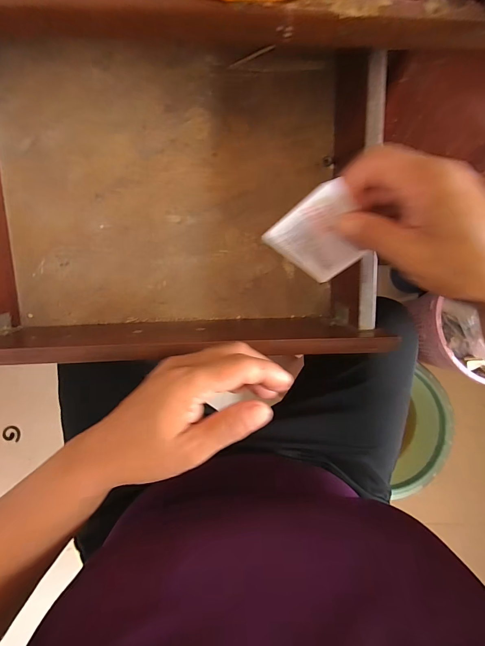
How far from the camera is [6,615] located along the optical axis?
22.3 centimetres

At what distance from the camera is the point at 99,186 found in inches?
14.17

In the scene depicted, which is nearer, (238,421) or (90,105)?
(238,421)

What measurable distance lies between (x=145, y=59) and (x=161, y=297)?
25.1 centimetres

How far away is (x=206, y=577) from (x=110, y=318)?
28.1 centimetres

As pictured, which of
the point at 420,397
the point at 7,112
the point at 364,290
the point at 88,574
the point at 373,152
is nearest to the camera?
the point at 373,152

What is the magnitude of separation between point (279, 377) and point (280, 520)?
0.447 feet

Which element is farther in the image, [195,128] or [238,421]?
[195,128]

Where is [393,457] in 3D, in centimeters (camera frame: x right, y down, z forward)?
(20.5, 18.3, 43.6)

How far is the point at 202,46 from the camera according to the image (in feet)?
1.100

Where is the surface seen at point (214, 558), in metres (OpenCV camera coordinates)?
(-0.019, 0.162, 0.221)

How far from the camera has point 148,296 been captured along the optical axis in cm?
38.2

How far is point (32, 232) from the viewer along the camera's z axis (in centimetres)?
36.0

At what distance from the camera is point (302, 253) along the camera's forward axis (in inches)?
9.32

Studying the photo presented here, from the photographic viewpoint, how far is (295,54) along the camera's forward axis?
33.7cm

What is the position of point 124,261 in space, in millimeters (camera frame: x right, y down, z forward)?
(-138, -72, 374)

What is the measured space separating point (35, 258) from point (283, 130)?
31.3 centimetres

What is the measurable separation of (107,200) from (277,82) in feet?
0.739

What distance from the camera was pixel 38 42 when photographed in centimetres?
32.4

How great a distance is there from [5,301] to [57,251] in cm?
7.6

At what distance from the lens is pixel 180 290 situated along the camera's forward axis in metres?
0.383

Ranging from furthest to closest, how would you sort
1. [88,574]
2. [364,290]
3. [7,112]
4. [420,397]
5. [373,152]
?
[420,397] > [7,112] > [364,290] > [88,574] > [373,152]
